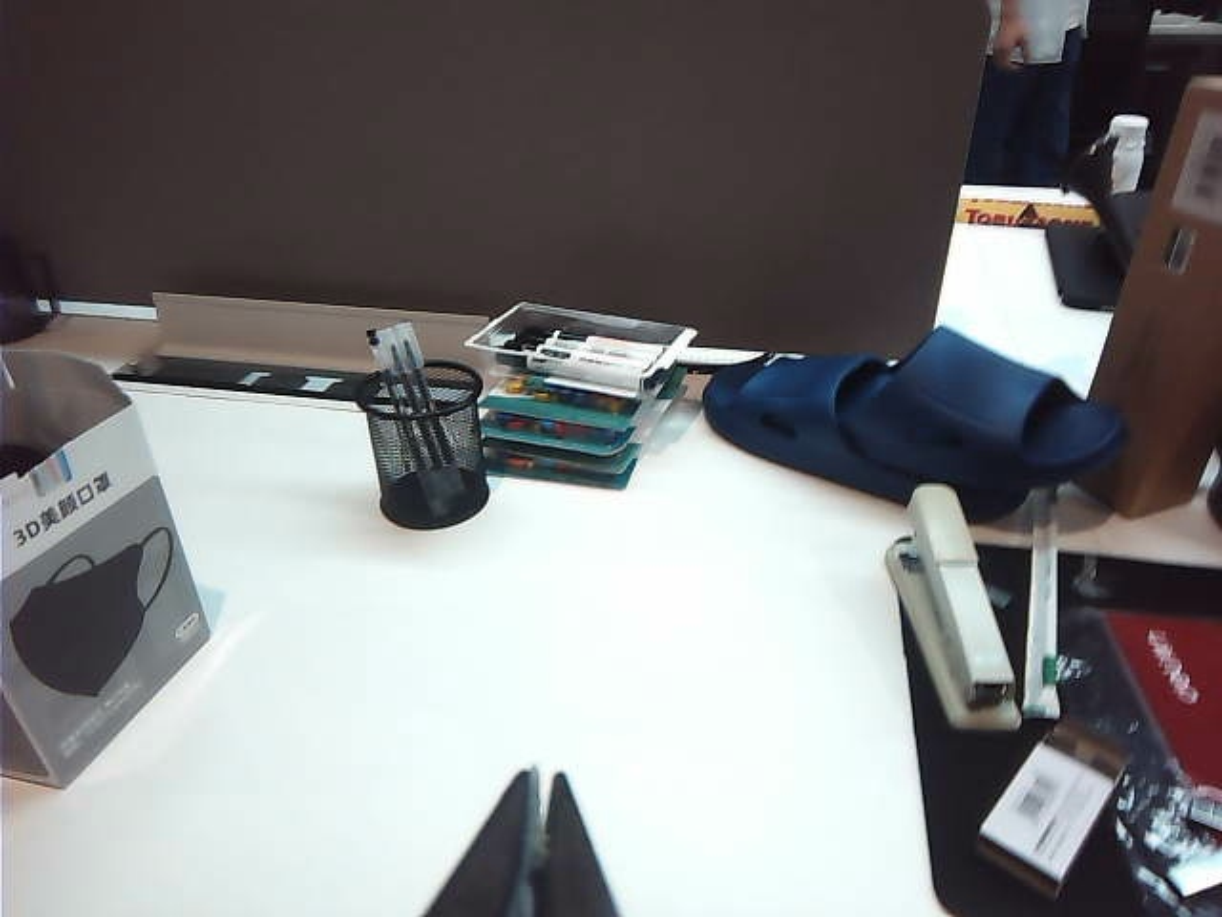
Question: If the two vertical halves of the frame changed places, would the small box located at (104, 616) be found to the right of the centre line?
Answer: yes

Question: If the photo were rotated 360 degrees, which side would the small box located at (104, 616) end up on, right or left?
Answer: left

Question: Where would you grab the stapler located at (930, 564), its right or left side, to pull it in toward the middle of the image?
Answer: left

Question: A person stands in front of the camera, facing it. Which of their hands, right or left, is nearer to the brown cardboard box located at (1159, 367)?
Answer: left

Question: One statement says the brown cardboard box located at (1159, 367) is right of the image centre; another says it is left. Which should be accepted, the second or the first?
Answer: the first

